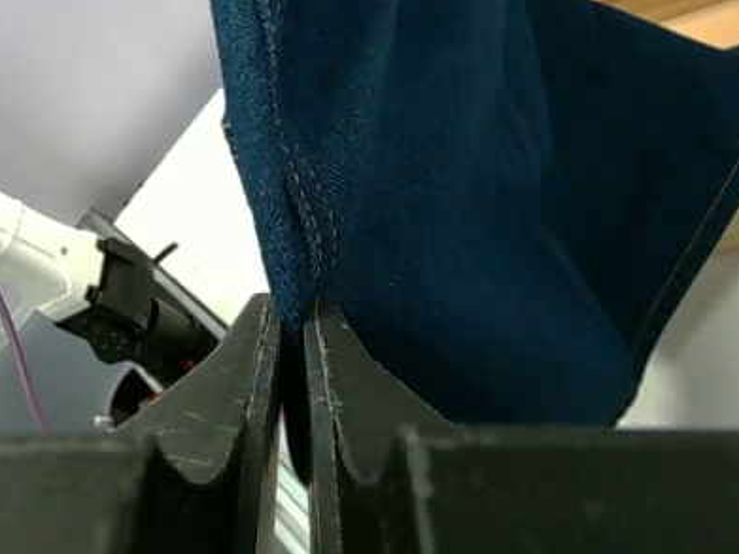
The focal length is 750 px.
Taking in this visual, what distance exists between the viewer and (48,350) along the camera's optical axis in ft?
2.71

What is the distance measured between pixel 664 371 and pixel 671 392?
0.047ft

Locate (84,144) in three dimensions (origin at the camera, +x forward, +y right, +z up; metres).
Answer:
(0.860, -0.345, 0.159)

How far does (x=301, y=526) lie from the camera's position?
0.57m

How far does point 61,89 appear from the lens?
2.661 feet

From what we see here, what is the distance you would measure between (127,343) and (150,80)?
39.8 centimetres

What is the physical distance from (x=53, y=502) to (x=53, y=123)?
887mm

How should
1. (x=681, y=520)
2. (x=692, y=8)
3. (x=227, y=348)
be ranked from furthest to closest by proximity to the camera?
(x=692, y=8) → (x=227, y=348) → (x=681, y=520)

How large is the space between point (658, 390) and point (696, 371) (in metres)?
0.03

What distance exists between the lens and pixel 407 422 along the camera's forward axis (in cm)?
8.7

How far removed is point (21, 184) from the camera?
829mm

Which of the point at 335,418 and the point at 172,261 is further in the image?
the point at 172,261

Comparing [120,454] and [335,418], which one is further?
[335,418]

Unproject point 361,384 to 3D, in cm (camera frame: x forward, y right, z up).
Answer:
(10.0, -0.1, -1.4)

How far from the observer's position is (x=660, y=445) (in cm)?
3.6

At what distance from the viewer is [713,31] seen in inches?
23.32

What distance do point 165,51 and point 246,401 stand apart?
87.3cm

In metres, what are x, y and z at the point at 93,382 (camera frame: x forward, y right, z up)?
(0.761, -0.287, -0.110)

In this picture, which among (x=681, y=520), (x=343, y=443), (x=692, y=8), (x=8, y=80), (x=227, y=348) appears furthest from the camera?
(x=8, y=80)

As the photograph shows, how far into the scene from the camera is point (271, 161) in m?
0.14

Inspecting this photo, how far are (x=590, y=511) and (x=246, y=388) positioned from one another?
2.69 inches

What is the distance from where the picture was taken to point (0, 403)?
0.82 meters

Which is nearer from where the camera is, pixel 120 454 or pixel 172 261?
pixel 120 454
